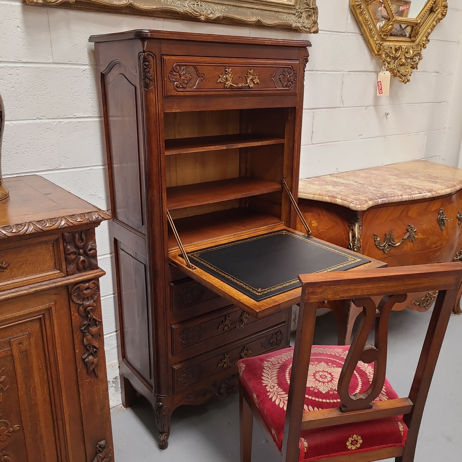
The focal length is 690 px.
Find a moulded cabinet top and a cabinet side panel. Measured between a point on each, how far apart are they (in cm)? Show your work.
Moulded cabinet top: pixel (197, 38), depth ≈ 216.1 cm
Cabinet side panel: pixel (123, 149), depth ≈ 234.2 cm
Difference across the image ≈ 41.6 cm
Depth difference = 234.2 - 216.1 = 18.1 cm
Total distance = √(difference across the image² + depth difference²) = √(41.6² + 18.1²) = 45.4 cm
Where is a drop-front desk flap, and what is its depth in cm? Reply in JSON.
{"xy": [264, 266], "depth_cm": 223.7}
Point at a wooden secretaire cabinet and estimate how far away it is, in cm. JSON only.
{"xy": [206, 192], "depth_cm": 254.8}
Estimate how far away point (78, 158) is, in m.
2.445
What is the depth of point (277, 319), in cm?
280.4
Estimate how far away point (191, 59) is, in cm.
218.3
